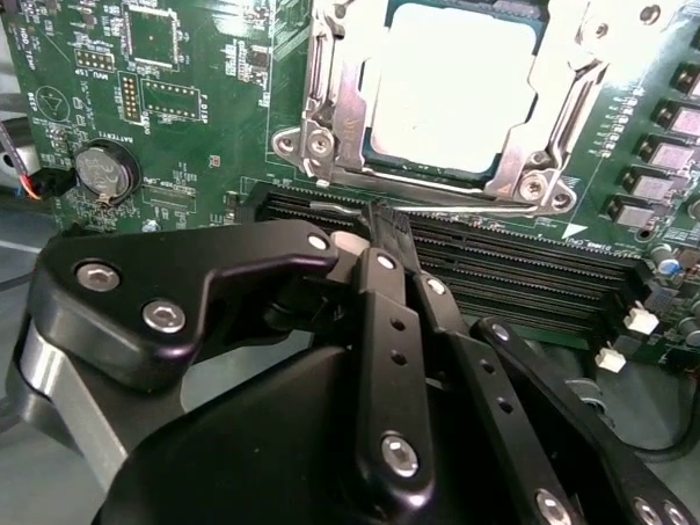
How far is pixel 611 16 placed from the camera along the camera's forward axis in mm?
120

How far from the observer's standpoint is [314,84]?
0.455ft

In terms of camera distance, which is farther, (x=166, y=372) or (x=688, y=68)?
(x=688, y=68)

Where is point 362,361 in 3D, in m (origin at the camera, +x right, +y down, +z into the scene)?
(0.002, 0.017, 0.081)

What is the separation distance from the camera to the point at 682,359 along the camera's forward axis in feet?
0.610

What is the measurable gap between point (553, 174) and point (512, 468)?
102 millimetres

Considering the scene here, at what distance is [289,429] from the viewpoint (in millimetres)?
69

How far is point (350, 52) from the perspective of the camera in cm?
13.1

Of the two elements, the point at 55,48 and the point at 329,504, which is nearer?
the point at 329,504

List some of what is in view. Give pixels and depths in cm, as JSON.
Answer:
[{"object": "cpu cover", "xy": [553, 117], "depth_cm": 13.5}, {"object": "round coin battery", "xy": [102, 173], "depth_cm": 16.6}]

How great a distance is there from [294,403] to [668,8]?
136 mm

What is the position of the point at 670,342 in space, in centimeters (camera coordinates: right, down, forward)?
(12.8, 3.2, 18.3)

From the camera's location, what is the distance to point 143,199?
17.8 centimetres

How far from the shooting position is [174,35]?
141 millimetres

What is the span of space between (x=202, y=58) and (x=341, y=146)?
52mm

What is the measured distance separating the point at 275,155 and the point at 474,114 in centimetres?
6.7

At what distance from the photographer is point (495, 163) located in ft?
0.473

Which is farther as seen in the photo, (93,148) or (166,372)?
(93,148)
